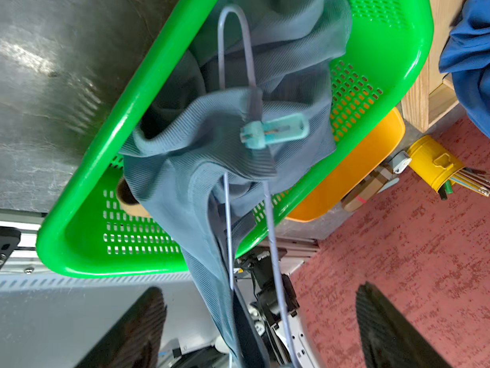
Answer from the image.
How far is the basket located at (90, 242) beyond where the jaws currently end, along the gripper axis (m)? Leave out the unit. 0.129
left or right of the gripper, the basket located at (90, 242)? left
